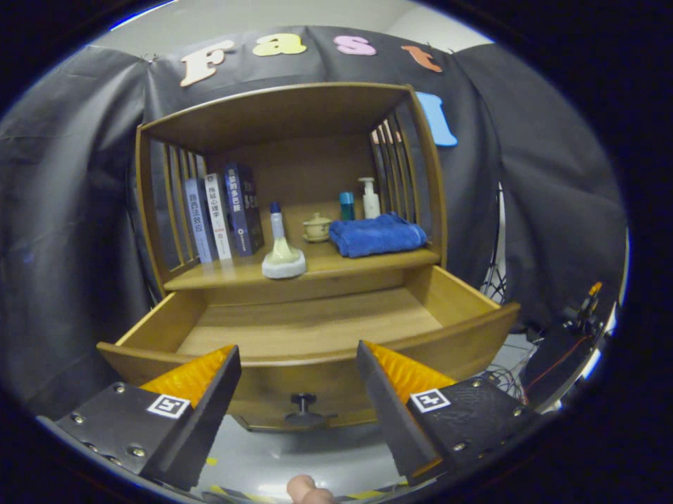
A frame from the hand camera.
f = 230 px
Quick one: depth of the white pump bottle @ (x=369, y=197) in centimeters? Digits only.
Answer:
62.5
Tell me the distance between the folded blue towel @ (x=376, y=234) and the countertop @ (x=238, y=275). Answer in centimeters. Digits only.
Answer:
27.0
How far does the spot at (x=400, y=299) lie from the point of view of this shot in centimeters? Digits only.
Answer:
48.0
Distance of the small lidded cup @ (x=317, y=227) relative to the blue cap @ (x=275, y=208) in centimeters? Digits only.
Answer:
12.8
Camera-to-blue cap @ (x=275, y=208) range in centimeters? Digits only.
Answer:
59.6
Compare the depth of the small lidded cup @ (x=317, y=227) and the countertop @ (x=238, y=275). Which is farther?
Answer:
small lidded cup
